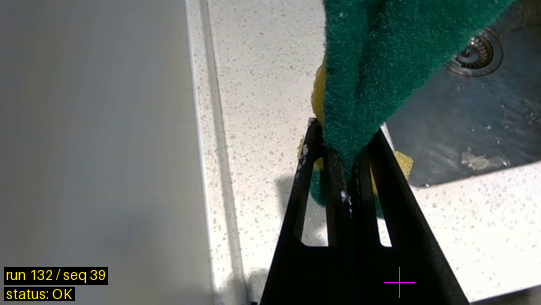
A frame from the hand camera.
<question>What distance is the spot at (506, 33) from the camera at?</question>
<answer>about 667 millimeters</answer>
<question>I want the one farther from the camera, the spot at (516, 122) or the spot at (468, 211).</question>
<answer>the spot at (516, 122)</answer>
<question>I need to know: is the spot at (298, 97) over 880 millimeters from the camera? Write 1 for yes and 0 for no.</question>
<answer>0</answer>
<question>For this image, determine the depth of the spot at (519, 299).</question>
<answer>about 951 millimeters</answer>
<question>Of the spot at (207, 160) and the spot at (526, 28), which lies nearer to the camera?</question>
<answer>the spot at (207, 160)</answer>
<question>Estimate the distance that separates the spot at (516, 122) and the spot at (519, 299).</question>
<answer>about 609 millimeters</answer>
